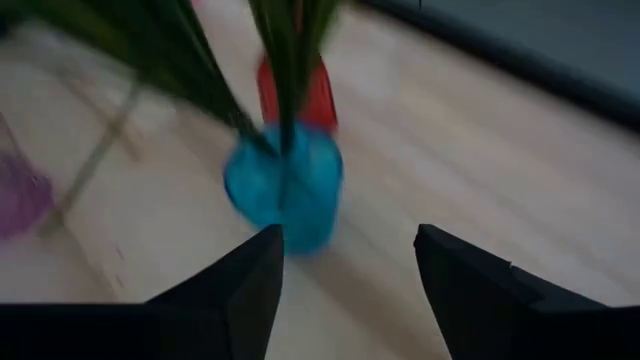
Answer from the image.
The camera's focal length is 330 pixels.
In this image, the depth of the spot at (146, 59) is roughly 105 mm.
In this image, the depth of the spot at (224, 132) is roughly 310 mm.
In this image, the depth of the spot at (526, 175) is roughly 261 mm.
